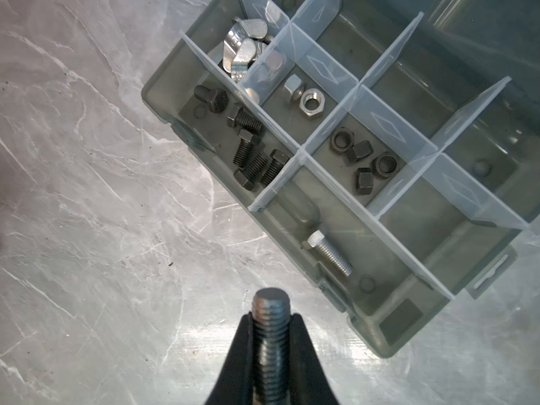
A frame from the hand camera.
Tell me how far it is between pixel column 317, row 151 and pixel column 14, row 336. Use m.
~0.430m
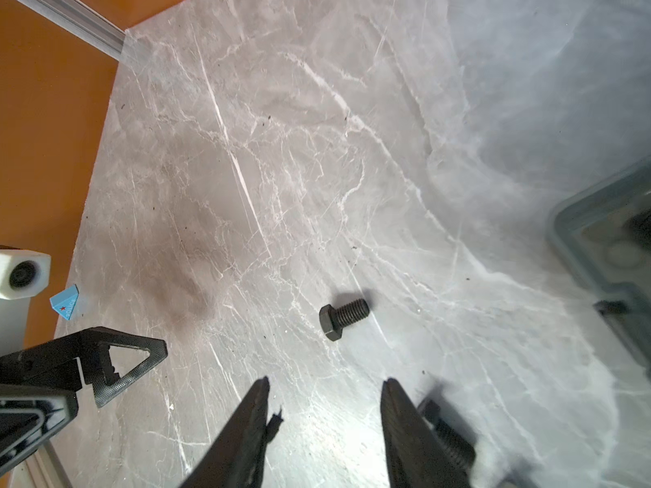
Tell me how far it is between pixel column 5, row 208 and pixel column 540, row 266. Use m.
~0.725m
